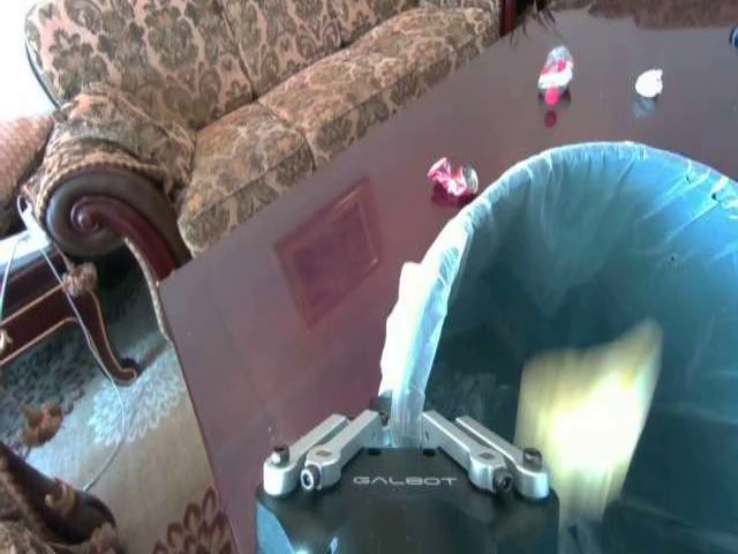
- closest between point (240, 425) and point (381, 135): Point (240, 425)
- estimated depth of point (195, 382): 28 inches
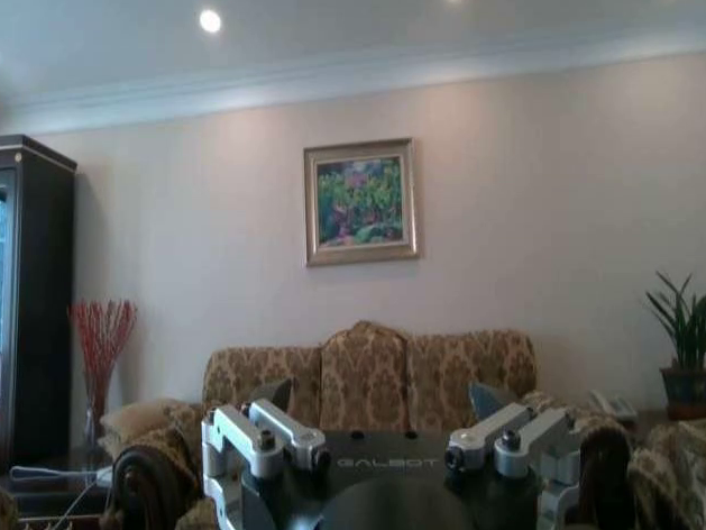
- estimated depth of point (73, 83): 110 inches
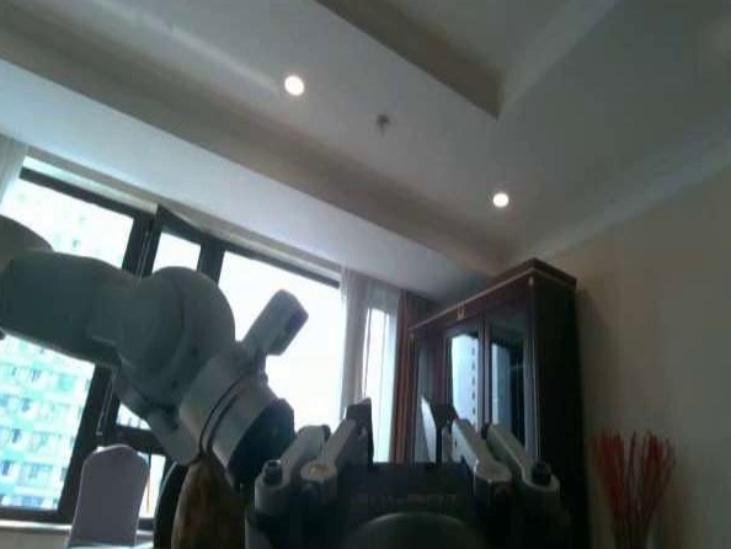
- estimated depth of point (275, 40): 86 inches
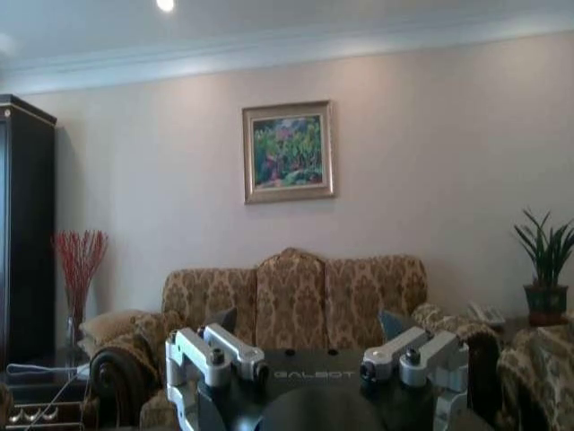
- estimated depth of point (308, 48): 104 inches
